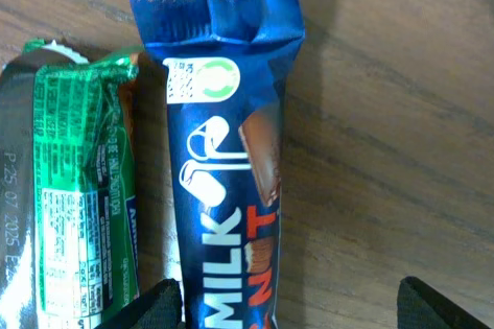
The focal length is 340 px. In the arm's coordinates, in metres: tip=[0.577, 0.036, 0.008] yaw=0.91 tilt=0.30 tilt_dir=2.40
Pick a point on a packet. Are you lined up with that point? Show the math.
Packet: pixel (62, 284)
Spot straight below the gripper: (283, 282)
Offset right in the picture: about -0.056 m
Offset up in the picture: about 0.010 m
Picture right, in the arm's axes = (cos(yaw), sin(yaw)) = (cos(0.91), sin(0.91)) = (0.614, 0.790)
Picture up, in the arm's axes = (-sin(yaw), cos(yaw)) = (-0.790, 0.614)
Move = offset right * picture right + offset up * picture up = -0.056 * (0.614, 0.790) + 0.010 * (-0.790, 0.614) = (-0.042, -0.038) m
Target = tip + move = (0.577, 0.036) + (-0.042, -0.038) = (0.535, -0.002) m
Length of the move = sqrt((-0.042)^2 + (-0.038)^2) = 0.057 m
Lined up (within 0.02 m)? 0.057 >= 0.02, so no
